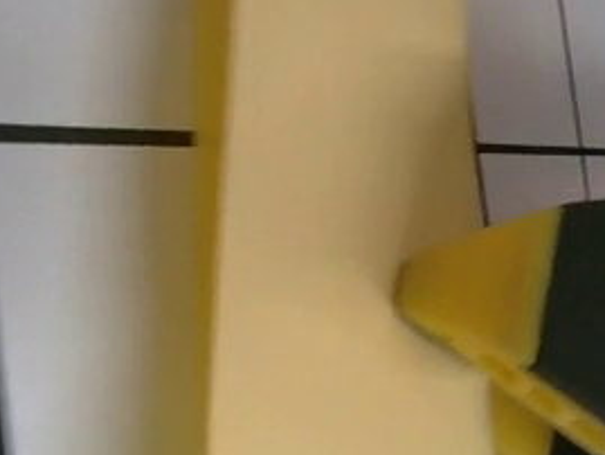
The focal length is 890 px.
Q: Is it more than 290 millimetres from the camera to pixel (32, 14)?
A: No.
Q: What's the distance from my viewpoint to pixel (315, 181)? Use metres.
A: About 0.202 metres from the camera.
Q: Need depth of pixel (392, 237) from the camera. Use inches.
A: It's about 8.3 inches away.
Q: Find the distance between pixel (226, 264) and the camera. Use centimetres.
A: Somewhere near 18.7 centimetres.
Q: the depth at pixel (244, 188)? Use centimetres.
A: Pixel (244, 188) sits about 19.2 centimetres away.
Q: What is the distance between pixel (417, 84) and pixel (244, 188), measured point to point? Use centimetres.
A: Close to 6.3 centimetres.
